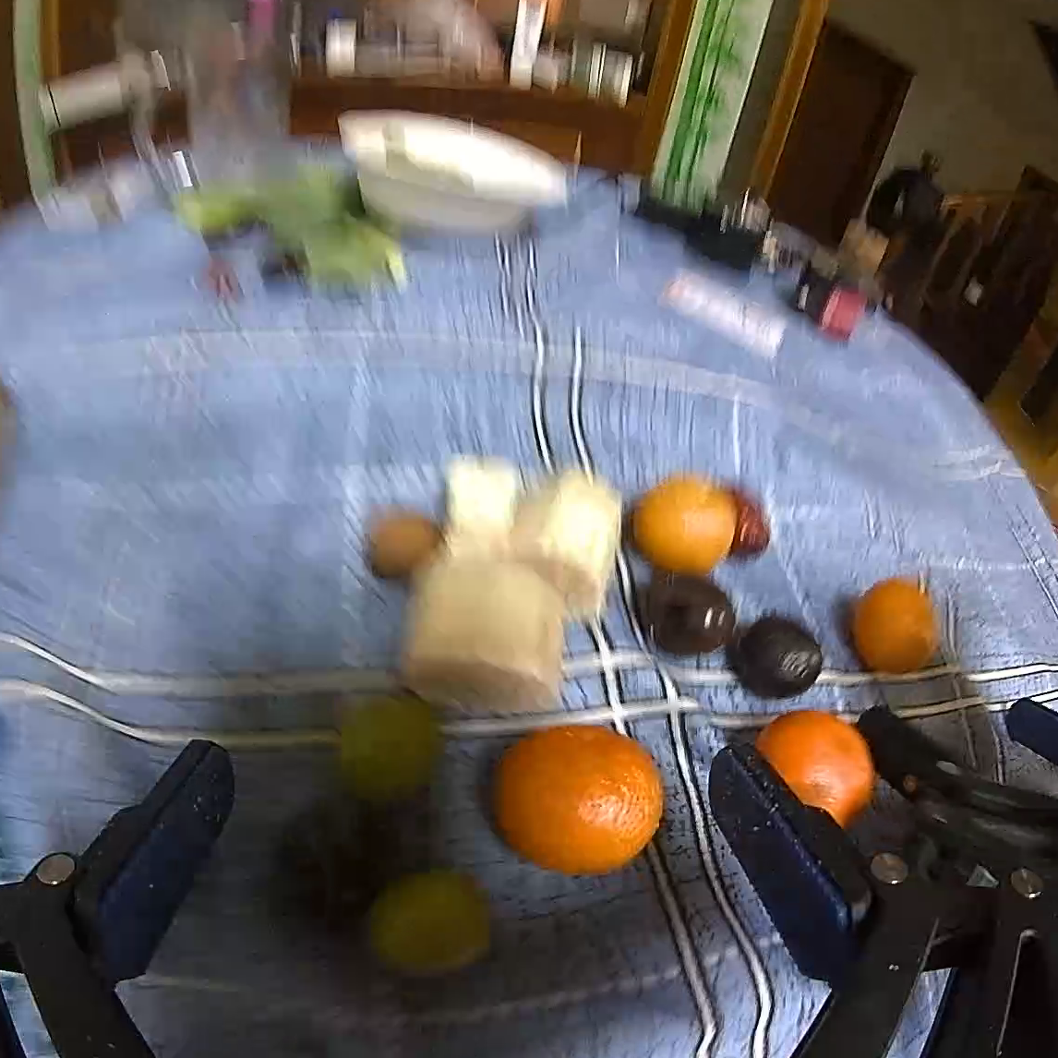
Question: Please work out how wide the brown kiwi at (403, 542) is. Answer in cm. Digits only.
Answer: 2.1

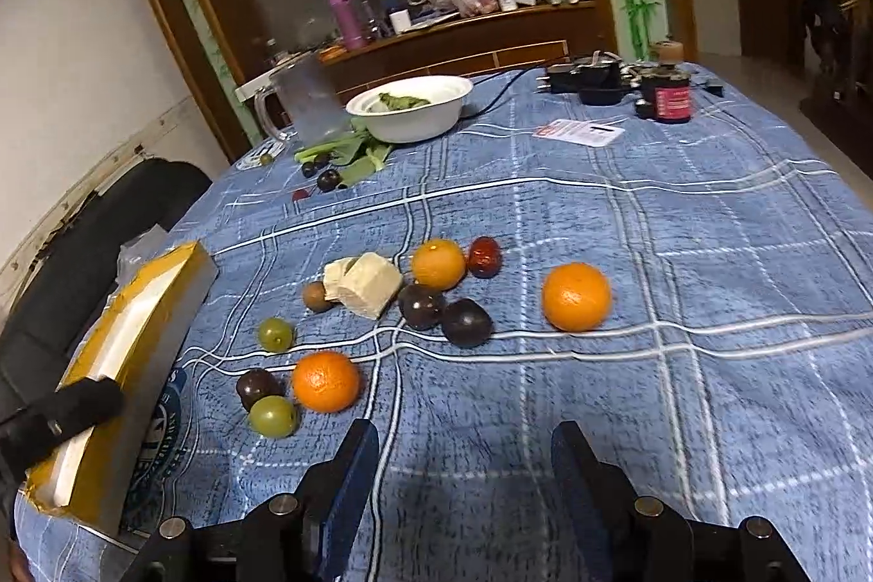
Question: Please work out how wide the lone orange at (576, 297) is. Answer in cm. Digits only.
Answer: 3.5

